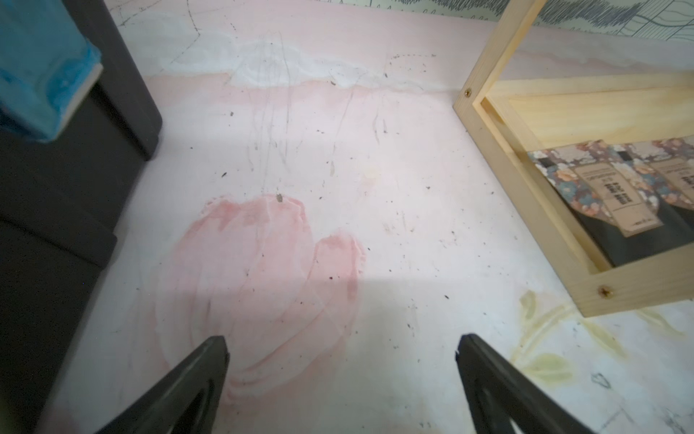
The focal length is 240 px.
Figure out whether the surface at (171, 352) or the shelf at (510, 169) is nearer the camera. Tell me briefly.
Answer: The surface at (171, 352) is the nearer one.
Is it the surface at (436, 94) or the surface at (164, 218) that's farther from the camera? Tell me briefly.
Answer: The surface at (436, 94) is more distant.
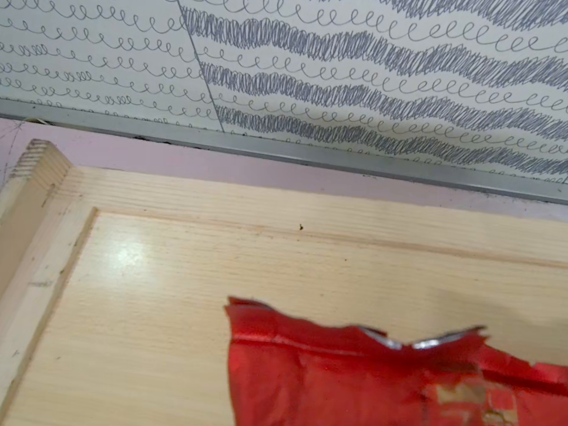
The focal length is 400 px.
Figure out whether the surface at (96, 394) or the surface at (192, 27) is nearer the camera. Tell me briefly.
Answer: The surface at (96, 394) is the nearer one.
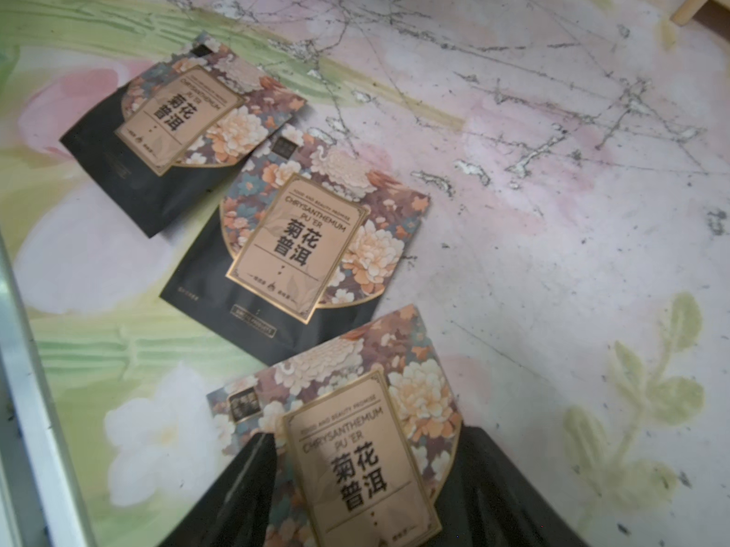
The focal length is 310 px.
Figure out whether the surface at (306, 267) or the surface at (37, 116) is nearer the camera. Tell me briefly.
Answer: The surface at (306, 267) is the nearer one.
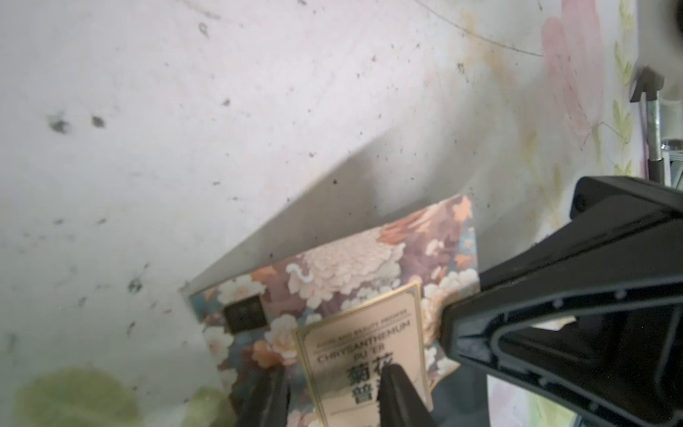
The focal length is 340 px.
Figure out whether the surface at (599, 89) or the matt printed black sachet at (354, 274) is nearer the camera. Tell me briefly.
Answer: The matt printed black sachet at (354, 274) is the nearer one.
